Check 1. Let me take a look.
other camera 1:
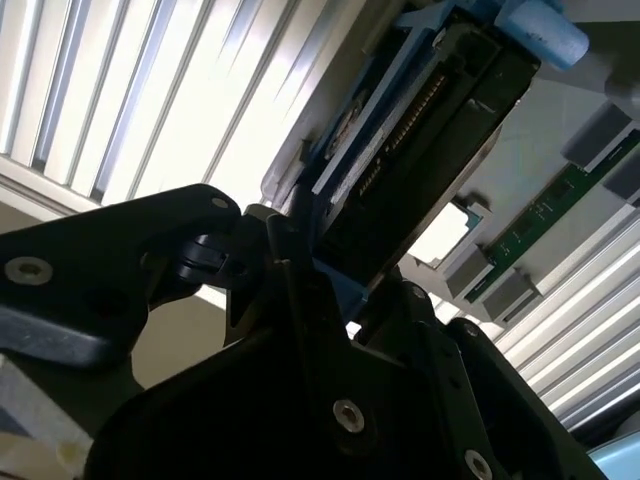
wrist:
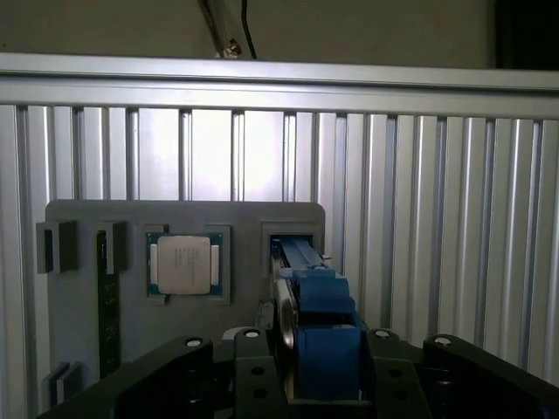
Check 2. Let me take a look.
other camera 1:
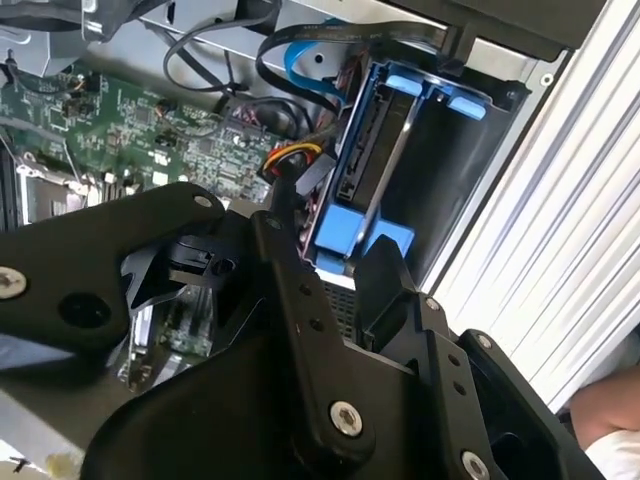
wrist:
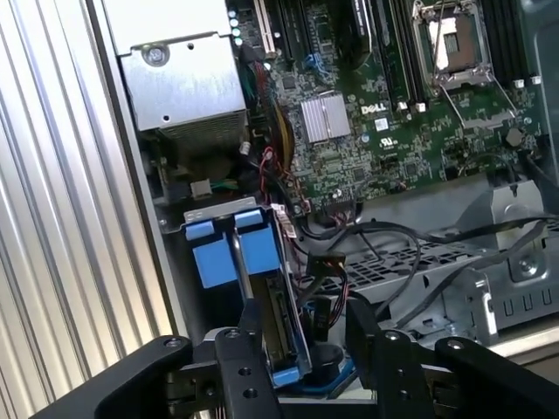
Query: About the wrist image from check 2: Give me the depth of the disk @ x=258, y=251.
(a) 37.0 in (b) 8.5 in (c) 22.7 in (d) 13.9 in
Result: b
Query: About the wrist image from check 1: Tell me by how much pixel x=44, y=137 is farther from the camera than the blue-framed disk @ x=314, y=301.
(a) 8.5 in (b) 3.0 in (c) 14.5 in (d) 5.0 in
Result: d
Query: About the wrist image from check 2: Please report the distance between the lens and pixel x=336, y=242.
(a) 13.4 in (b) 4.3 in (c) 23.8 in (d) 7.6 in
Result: a
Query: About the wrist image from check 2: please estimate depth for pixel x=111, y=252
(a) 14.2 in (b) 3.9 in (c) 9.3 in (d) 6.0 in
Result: a
